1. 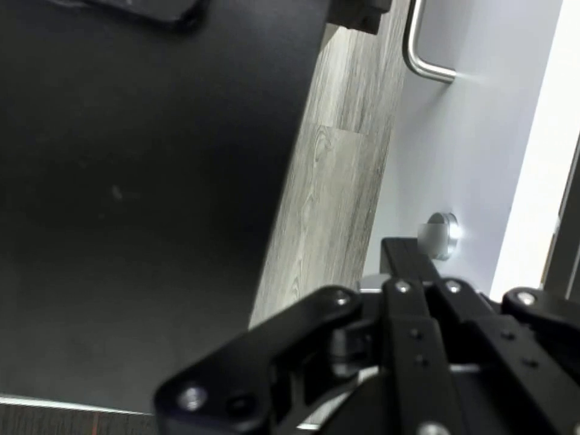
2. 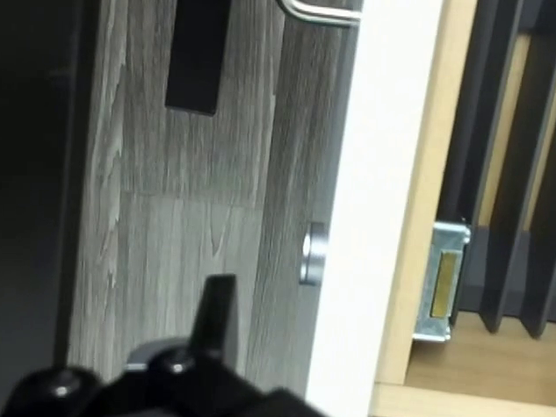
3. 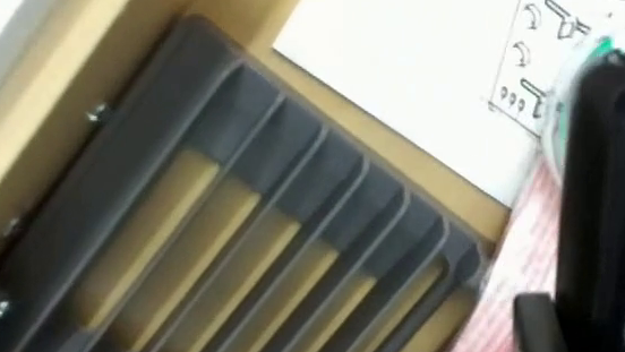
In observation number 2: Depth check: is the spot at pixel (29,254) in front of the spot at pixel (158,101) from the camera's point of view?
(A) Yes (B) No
(A)

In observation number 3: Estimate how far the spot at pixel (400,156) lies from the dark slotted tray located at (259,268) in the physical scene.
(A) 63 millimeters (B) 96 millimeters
(A)

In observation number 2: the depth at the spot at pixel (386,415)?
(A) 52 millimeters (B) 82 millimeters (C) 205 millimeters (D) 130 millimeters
(C)

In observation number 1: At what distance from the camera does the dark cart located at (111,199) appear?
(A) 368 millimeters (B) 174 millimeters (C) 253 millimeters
(B)

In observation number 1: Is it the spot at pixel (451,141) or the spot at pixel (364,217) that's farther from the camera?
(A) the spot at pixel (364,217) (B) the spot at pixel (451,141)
(A)

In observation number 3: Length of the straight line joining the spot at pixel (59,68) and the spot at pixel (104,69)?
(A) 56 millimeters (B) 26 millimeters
(B)

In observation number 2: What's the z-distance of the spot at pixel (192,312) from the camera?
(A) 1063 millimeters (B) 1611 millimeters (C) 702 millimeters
(A)

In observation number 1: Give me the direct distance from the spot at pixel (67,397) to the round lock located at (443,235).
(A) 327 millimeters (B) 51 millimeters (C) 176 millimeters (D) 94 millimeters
(C)

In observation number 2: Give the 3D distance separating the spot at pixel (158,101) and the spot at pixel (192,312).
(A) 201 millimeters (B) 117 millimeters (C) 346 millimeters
(C)

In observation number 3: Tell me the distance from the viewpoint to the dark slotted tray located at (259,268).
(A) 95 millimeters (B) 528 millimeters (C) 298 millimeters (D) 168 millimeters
(C)

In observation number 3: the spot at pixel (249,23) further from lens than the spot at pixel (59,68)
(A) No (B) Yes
(B)

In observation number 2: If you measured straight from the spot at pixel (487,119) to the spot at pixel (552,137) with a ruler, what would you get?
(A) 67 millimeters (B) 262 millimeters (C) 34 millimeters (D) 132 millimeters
(C)

